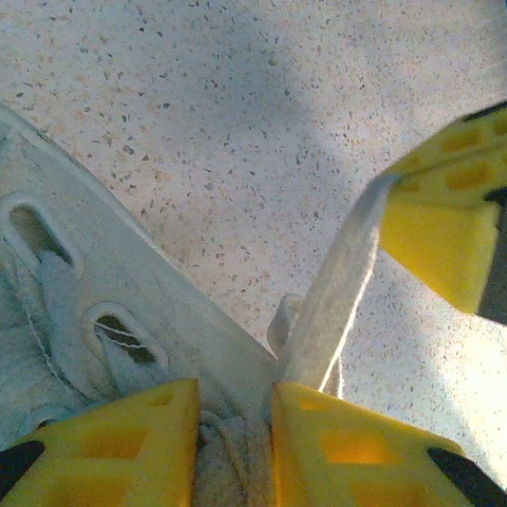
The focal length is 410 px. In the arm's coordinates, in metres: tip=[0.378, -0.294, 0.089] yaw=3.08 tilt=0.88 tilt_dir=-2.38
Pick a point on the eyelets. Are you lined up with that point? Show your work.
Eyelets: at (29, 227)
Where the gripper would land, going straight down: (225, 401)
Error right in the picture ≈ -0.040 m
Error up in the picture ≈ 0.039 m
Picture right, in the arm's axes = (cos(yaw), sin(yaw)) = (cos(3.08), sin(3.08)) = (-0.998, 0.062)
Picture up, in the arm's axes = (-sin(yaw), cos(yaw)) = (-0.062, -0.998)
Move = error right · picture right + error up · picture up = -0.040 · (-0.998, 0.062) + 0.039 · (-0.062, -0.998) = (0.038, -0.041) m
Target = tip + move = (0.378, -0.294) + (0.038, -0.041) = (0.416, -0.335) m
Distance to move = √(0.038² + (-0.041)²) = 0.056 m
Lined up (within 0.02 m)? 0.056 ≥ 0.02, so no
